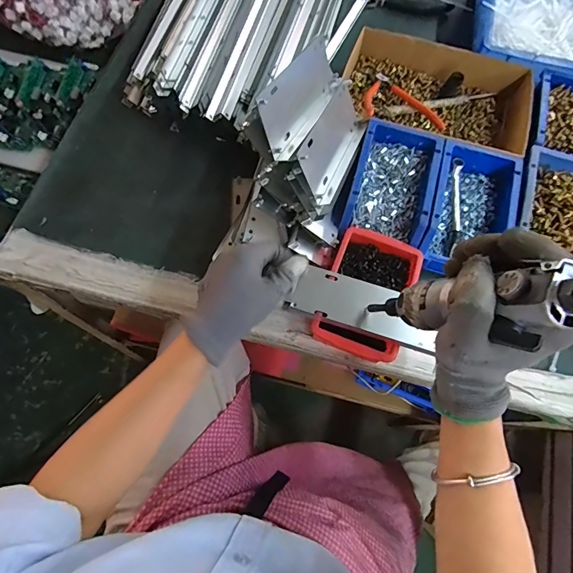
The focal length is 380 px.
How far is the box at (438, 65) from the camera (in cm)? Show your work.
Opposite edges: (356, 40), (530, 118)
True span ≈ 28.5 cm
Span in the image = √((530 − 356)² + (118 − 40)²) = 191 px
Distance = focal length × true span / span in the image = 380 × 28.5 / 191 = 56.7 cm
